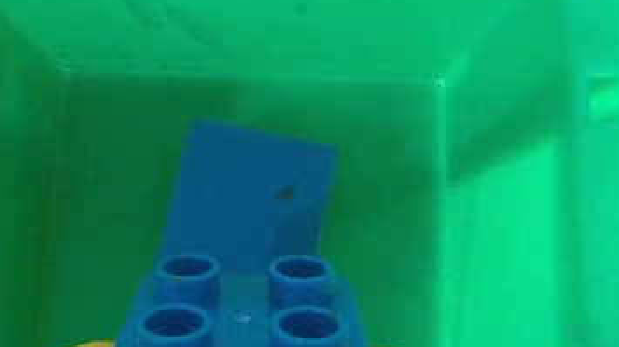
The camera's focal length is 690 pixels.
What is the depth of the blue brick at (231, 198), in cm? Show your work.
Real size ≈ 3.0 cm
Edge pixels: (174, 186), (321, 217)
Apparent size = √((321 − 174)² + (217 − 186)²) = 150 px
Depth = focal length × real size / apparent size = 690 × 3.0 / 150 = 13.8 cm
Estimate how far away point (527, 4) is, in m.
0.114
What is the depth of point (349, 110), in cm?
17.6
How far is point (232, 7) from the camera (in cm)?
13.4
